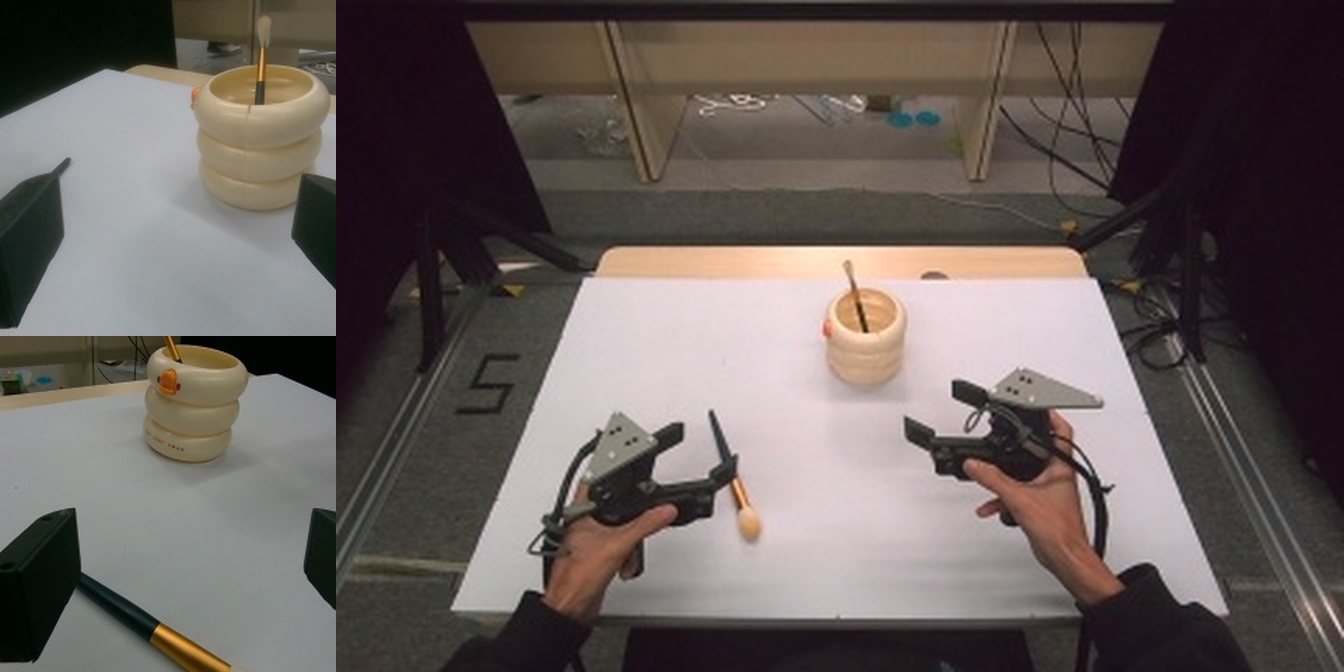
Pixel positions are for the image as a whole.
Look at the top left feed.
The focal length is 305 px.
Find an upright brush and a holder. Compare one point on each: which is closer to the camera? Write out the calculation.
Upright brush: pixel (260, 59), depth ~ 26.4 cm
Holder: pixel (259, 137), depth ~ 21.3 cm
Compare the depths: 21.3 < 26.4
Closer to the camera: holder
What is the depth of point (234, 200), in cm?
26.0
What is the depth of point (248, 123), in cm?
21.1
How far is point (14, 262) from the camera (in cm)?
6.9
